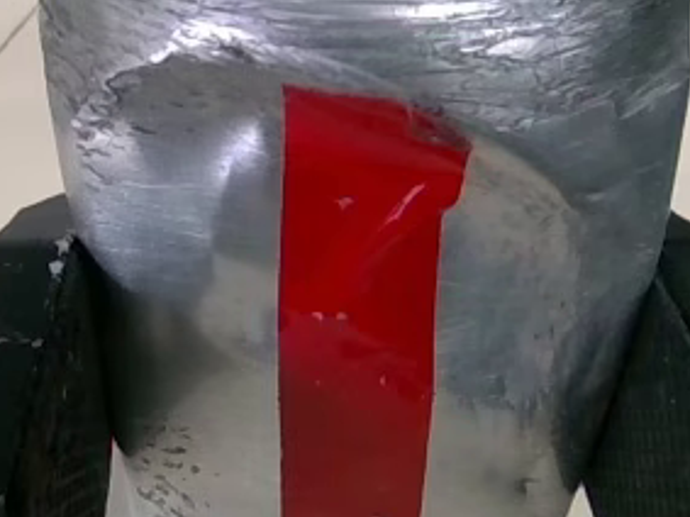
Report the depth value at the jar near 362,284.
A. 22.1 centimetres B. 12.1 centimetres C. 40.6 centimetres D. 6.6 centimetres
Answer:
D.
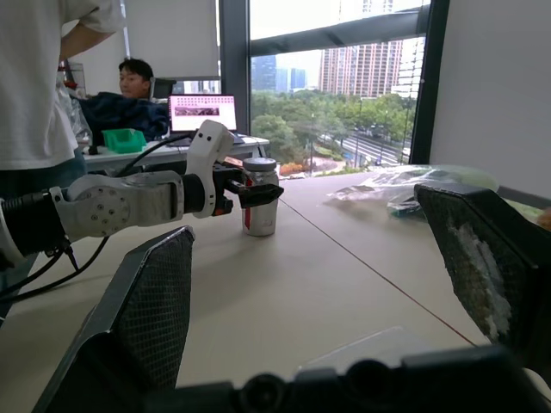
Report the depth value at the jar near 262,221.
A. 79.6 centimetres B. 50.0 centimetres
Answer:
B.
